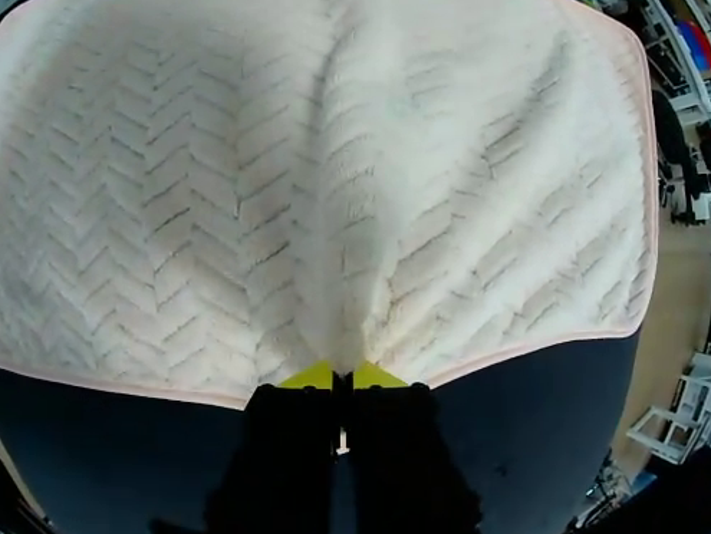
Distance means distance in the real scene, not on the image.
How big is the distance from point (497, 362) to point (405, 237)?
9.6cm

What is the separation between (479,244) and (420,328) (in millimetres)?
53

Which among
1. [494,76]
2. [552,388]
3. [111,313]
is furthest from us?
[552,388]

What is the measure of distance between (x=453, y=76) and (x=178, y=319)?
19.8 cm

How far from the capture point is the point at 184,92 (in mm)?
125

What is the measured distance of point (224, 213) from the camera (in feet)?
0.438

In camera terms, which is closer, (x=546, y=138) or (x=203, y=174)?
(x=203, y=174)

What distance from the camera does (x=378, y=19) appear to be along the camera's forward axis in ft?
0.437

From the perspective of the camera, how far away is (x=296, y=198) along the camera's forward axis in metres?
0.138

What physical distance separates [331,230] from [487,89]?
5.06 inches

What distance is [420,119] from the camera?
14.1cm

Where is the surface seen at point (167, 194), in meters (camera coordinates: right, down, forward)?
(-0.094, -0.036, 0.128)

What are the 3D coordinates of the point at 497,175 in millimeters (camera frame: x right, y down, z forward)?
(79, -49, 149)

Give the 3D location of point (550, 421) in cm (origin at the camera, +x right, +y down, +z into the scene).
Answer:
(15.4, 12.3, 17.9)

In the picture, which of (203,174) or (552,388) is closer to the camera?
(203,174)

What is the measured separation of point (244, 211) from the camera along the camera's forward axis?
0.135 meters

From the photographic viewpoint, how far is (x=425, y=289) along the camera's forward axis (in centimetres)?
14.7

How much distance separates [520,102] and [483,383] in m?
0.178

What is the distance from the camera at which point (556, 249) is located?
0.161 meters

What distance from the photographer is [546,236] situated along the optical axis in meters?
0.158

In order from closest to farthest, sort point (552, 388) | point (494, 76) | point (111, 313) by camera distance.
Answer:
point (111, 313), point (494, 76), point (552, 388)

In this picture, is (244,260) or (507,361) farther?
(507,361)

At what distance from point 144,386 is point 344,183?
155mm
